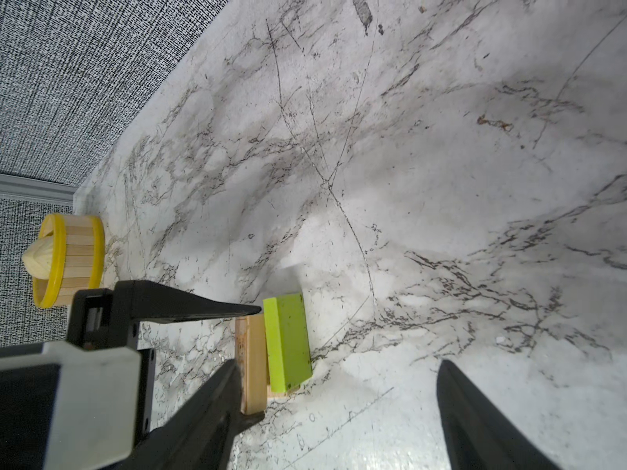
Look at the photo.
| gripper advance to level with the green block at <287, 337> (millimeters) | 75 |
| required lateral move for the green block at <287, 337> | left |
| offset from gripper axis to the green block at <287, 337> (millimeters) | 37 left; 65 down |
